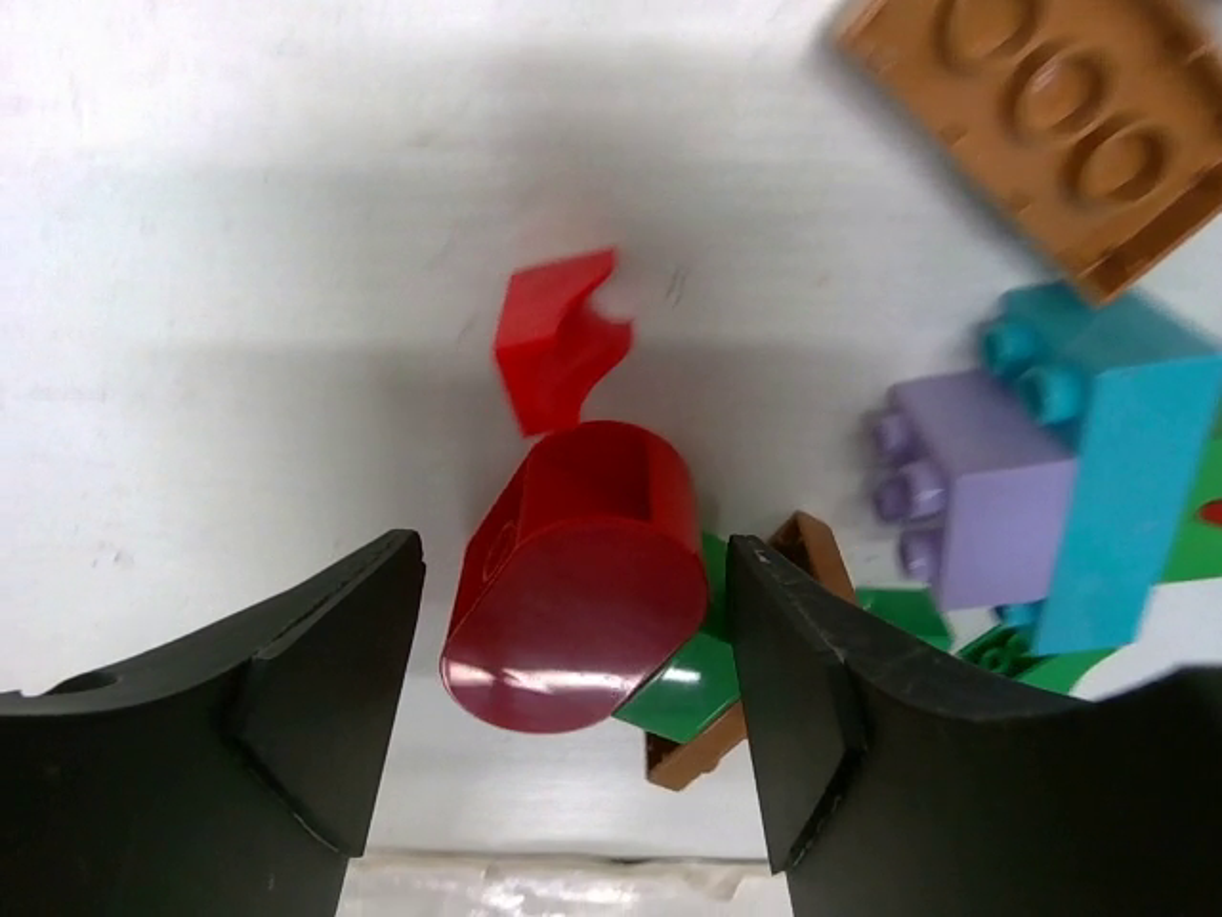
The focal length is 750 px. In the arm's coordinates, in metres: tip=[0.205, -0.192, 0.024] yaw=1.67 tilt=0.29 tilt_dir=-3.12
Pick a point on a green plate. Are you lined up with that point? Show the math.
Green plate: at (697, 667)
Spot straight below the gripper: (569, 549)
Gap right in the picture ≈ 0.024 m
Gap up in the picture ≈ -0.017 m
Picture right, in the arm's axes = (cos(yaw), sin(yaw)) = (cos(1.67), sin(1.67)) = (-0.099, 0.995)
Picture up, in the arm's axes = (-sin(yaw), cos(yaw)) = (-0.995, -0.099)
Move = gap right · picture right + gap up · picture up = 0.024 · (-0.099, 0.995) + (-0.017) · (-0.995, -0.099) = (0.015, 0.026) m
Target = tip + move = (0.205, -0.192) + (0.015, 0.026) = (0.220, -0.166) m
Length of the move = √(0.015² + 0.026²) = 0.030 m
Lined up (within 0.02 m)? 0.030 ≥ 0.02, so no
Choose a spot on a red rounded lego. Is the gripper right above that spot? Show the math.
Red rounded lego: at (573, 593)
Spot straight below the gripper: (569, 549)
Gap right in the picture ≈ 0.001 m
Gap up in the picture ≈ 0.008 m (measured parallel to the ground, though from here the point appears below the landing spot)
Picture right, in the arm's axes = (cos(yaw), sin(yaw)) = (cos(1.67), sin(1.67)) = (-0.099, 0.995)
Picture up, in the arm's axes = (-sin(yaw), cos(yaw)) = (-0.995, -0.099)
Move = gap right · picture right + gap up · picture up = 0.001 · (-0.099, 0.995) + 0.008 · (-0.995, -0.099) = (-0.008, 0.000) m
Target = tip + move = (0.205, -0.192) + (-0.008, 0.000) = (0.197, -0.192) m
Length of the move = √((-0.008)² + 0.000²) = 0.008 m
Lined up (within 0.02 m)? 0.008 < 0.02, so yes
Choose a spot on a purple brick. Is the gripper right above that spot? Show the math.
Purple brick: at (963, 480)
Spot straight below the gripper: (569, 549)
Gap right in the picture ≈ 0.065 m
Gap up in the picture ≈ 0.027 m
Picture right, in the arm's axes = (cos(yaw), sin(yaw)) = (cos(1.67), sin(1.67)) = (-0.099, 0.995)
Picture up, in the arm's axes = (-sin(yaw), cos(yaw)) = (-0.995, -0.099)
Move = gap right · picture right + gap up · picture up = 0.065 · (-0.099, 0.995) + 0.027 · (-0.995, -0.099) = (-0.033, 0.062) m
Target = tip + move = (0.205, -0.192) + (-0.033, 0.062) = (0.172, -0.130) m
Length of the move = √((-0.033)² + 0.062²) = 0.070 m
Lined up (within 0.02 m)? 0.070 ≥ 0.02, so no
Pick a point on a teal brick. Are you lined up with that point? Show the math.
Teal brick: at (1125, 459)
Spot straight below the gripper: (569, 549)
Gap right in the picture ≈ 0.090 m
Gap up in the picture ≈ 0.031 m
Picture right, in the arm's axes = (cos(yaw), sin(yaw)) = (cos(1.67), sin(1.67)) = (-0.099, 0.995)
Picture up, in the arm's axes = (-sin(yaw), cos(yaw)) = (-0.995, -0.099)
Move = gap right · picture right + gap up · picture up = 0.090 · (-0.099, 0.995) + 0.031 · (-0.995, -0.099) = (-0.040, 0.086) m
Target = tip + move = (0.205, -0.192) + (-0.040, 0.086) = (0.165, -0.106) m
Length of the move = √((-0.040)² + 0.086²) = 0.095 m
Lined up (within 0.02 m)? 0.095 ≥ 0.02, so no
